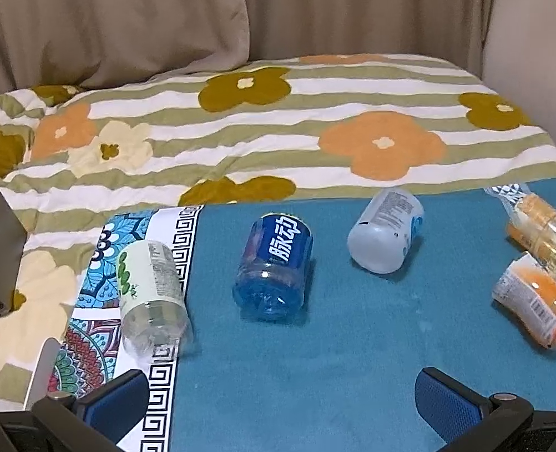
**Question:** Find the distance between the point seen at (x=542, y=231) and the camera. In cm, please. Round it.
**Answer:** 40 cm.

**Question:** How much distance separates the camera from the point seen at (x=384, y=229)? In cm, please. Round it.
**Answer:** 38 cm.

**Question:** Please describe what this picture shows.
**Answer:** Two dark gripper fingers reach over a blue surface holding several plastic bottles and packages, with a striped, flowered fabric behind them.

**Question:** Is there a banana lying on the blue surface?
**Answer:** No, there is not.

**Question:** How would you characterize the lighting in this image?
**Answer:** The scene is evenly and adequately lit.

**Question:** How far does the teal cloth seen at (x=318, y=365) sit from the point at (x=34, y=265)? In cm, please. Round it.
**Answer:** 67 cm.

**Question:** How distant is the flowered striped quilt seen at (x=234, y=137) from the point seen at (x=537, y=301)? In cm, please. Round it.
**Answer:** 84 cm.

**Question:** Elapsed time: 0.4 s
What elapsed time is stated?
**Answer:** 0.4 s

